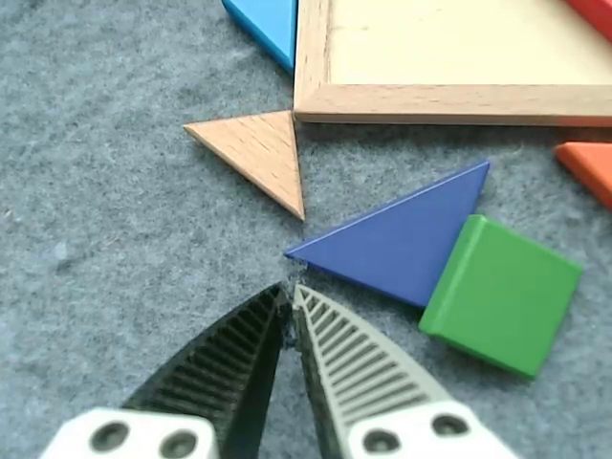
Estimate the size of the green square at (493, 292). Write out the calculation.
Real size: about 3.5 cm
Edges: (445, 270), (560, 323)
Apparent size = sqrt((560 - 445)^2 + (323 - 270)^2) = 127 px
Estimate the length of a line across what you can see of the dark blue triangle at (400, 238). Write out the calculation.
Real size: about 3.0 cm
Edges: (385, 205), (429, 299)
Apparent size = sqrt((429 - 385)^2 + (299 - 205)^2) = 104 px
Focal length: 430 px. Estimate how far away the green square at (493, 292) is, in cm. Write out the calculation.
Distance = focal length * real size / apparent size = 430 * 3.5 / 127 = 11.9 cm
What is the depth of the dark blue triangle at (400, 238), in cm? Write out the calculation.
Distance = focal length * real size / apparent size = 430 * 3.0 / 104 = 12.4 cm
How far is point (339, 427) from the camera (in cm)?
7.6
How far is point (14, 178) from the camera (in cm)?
14.8
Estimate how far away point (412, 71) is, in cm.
13.5
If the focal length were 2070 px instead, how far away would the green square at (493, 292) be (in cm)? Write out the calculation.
Distance = focal length * real size / apparent size = 2070 * 3.5 / 127 = 57.0 cm
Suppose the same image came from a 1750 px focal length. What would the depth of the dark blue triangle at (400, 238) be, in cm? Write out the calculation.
Distance = focal length * real size / apparent size = 1750 * 3.0 / 104 = 50.5 cm
